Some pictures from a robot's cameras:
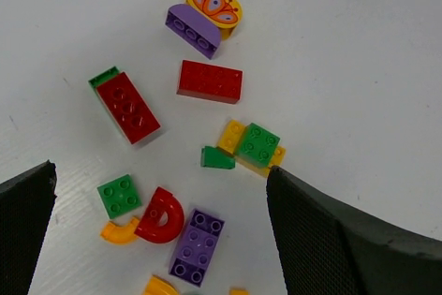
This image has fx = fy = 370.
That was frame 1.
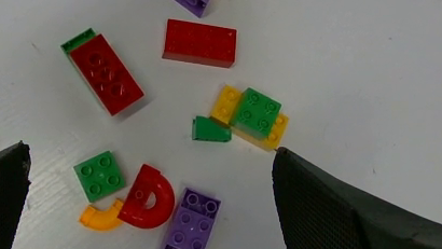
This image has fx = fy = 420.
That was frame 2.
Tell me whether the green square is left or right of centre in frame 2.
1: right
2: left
2
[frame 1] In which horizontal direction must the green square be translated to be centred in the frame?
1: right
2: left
1
